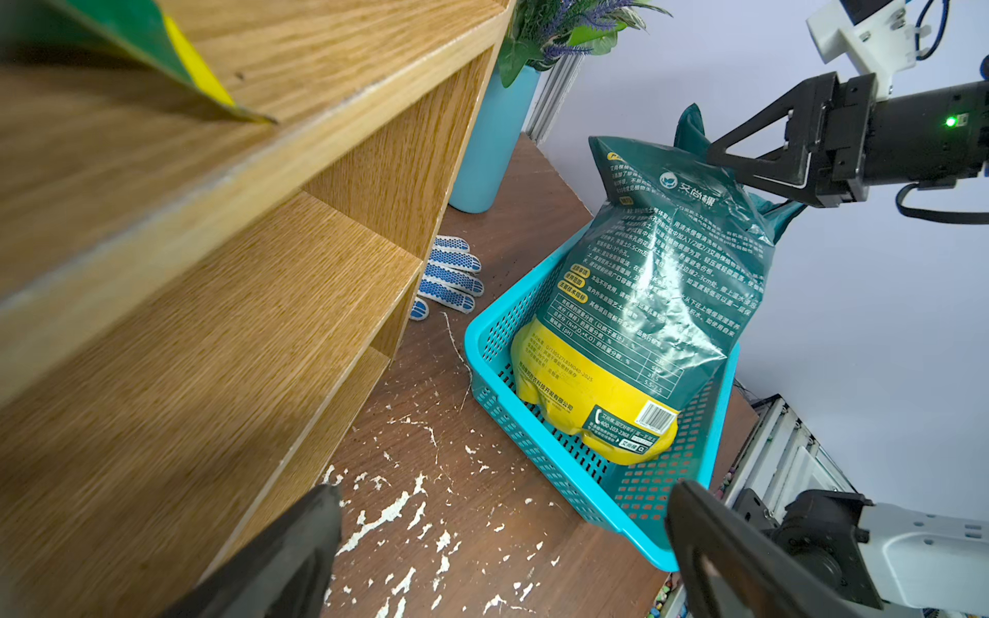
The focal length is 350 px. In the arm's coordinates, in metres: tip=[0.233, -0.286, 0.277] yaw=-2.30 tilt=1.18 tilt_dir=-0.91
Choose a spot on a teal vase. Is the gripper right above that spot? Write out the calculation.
Teal vase: at (502, 112)
Going straight down, the gripper lands at: (370, 568)
Error right in the image ≈ 0.046 m
Error up in the image ≈ 0.435 m
Image right, in the arm's axes = (cos(yaw), sin(yaw)) = (cos(-2.30), sin(-2.30)) = (-0.666, -0.746)
Image up, in the arm's axes = (-sin(yaw), cos(yaw)) = (0.746, -0.666)
Move = error right × image right + error up × image up = 0.046 × (-0.666, -0.746) + 0.435 × (0.746, -0.666) = (0.294, -0.324) m
Goal = tip + move = (0.233, -0.286) + (0.294, -0.324) = (0.527, -0.610) m
Length of the move = √(0.294² + (-0.324)²) = 0.438 m
Lined up (within 0.02 m)? 0.438 ≥ 0.02, so no
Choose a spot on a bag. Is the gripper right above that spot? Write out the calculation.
Bag: at (633, 331)
Going straight down, the gripper lands at: (370, 568)
Error right in the image ≈ 0.178 m
Error up in the image ≈ 0.161 m
Image right, in the arm's axes = (cos(yaw), sin(yaw)) = (cos(-2.30), sin(-2.30)) = (-0.666, -0.746)
Image up, in the arm's axes = (-sin(yaw), cos(yaw)) = (0.746, -0.666)
Move = error right × image right + error up × image up = 0.178 × (-0.666, -0.746) + 0.161 × (0.746, -0.666) = (0.002, -0.240) m
Goal = tip + move = (0.233, -0.286) + (0.002, -0.240) = (0.235, -0.526) m
Length of the move = √(0.002² + (-0.240)²) = 0.240 m
Lined up (within 0.02 m)? 0.240 ≥ 0.02, so no
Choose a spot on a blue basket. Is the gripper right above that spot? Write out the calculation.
Blue basket: at (630, 492)
Going straight down, the gripper lands at: (370, 568)
Error right in the image ≈ 0.240 m
Error up in the image ≈ 0.062 m
Image right, in the arm's axes = (cos(yaw), sin(yaw)) = (cos(-2.30), sin(-2.30)) = (-0.666, -0.746)
Image up, in the arm's axes = (-sin(yaw), cos(yaw)) = (0.746, -0.666)
Move = error right × image right + error up × image up = 0.240 × (-0.666, -0.746) + 0.062 × (0.746, -0.666) = (-0.114, -0.220) m
Goal = tip + move = (0.233, -0.286) + (-0.114, -0.220) = (0.119, -0.506) m
Length of the move = √((-0.114)² + (-0.220)²) = 0.248 m
Lined up (within 0.02 m)? 0.248 ≥ 0.02, so no
